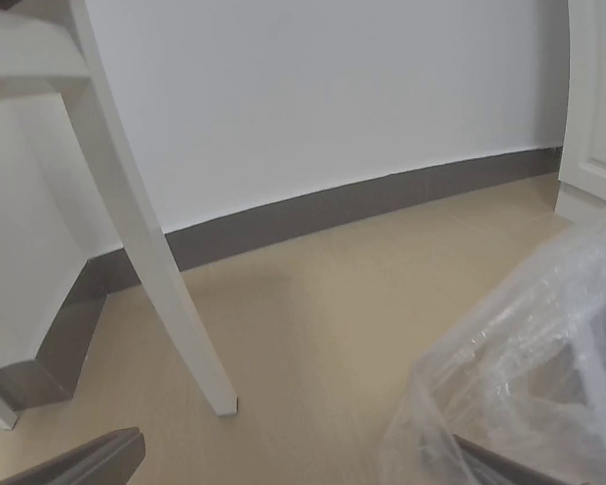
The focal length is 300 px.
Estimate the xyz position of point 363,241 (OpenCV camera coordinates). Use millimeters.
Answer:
(126, -4, 632)

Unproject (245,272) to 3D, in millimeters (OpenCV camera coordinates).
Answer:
(-112, 59, 582)

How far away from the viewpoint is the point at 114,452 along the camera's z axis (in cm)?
6.3

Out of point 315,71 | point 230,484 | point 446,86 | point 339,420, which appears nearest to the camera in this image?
point 230,484

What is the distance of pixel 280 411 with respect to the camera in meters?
0.309

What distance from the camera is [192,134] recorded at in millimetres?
527

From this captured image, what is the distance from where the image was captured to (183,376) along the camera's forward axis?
1.209 feet

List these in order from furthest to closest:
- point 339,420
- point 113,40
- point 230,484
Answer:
point 113,40 > point 339,420 > point 230,484

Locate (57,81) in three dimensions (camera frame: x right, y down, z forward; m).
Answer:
(-0.123, -0.088, 0.118)

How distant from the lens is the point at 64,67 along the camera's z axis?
0.398 feet

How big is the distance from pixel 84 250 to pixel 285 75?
20.63 inches

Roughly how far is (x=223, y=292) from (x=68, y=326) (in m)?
0.279

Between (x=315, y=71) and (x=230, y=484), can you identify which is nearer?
(x=230, y=484)

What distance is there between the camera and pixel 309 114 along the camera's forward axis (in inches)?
22.98

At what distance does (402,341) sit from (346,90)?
484mm

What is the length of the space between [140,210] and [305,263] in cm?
41.1

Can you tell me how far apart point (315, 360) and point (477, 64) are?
2.554ft

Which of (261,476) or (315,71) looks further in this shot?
(315,71)

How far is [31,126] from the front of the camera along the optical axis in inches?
16.03

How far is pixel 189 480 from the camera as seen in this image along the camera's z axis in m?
0.238

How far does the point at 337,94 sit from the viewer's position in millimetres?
584

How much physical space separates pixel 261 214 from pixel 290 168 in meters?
0.113

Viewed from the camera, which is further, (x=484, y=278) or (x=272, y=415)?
(x=484, y=278)
